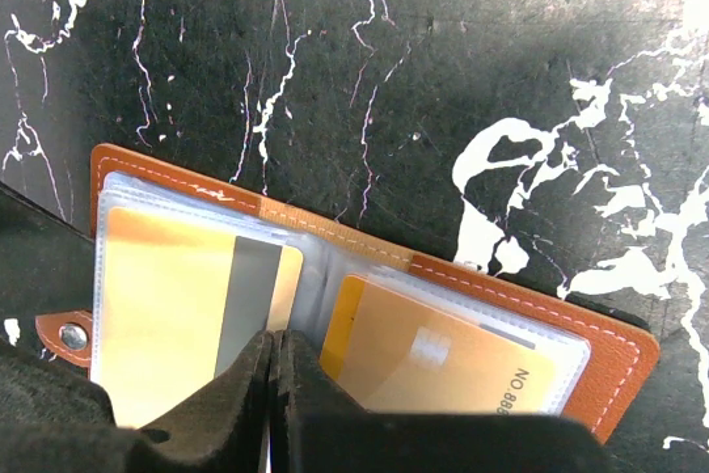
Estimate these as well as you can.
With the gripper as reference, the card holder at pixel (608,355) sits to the right.
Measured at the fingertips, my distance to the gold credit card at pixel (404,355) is 39 mm.
